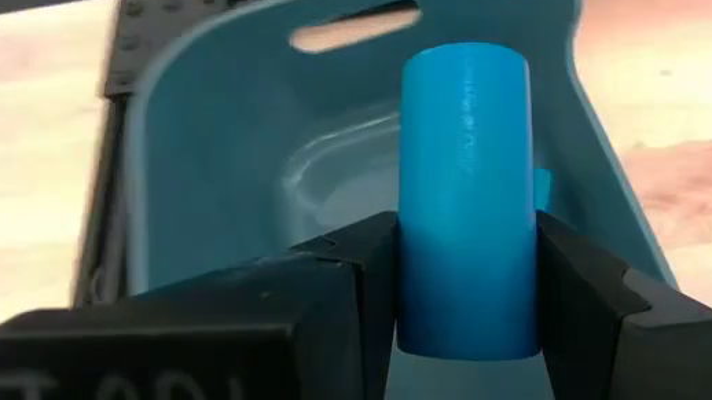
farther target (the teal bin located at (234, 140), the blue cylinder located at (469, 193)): the teal bin
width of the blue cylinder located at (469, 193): 3 centimeters
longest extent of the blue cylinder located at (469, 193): 6 centimeters
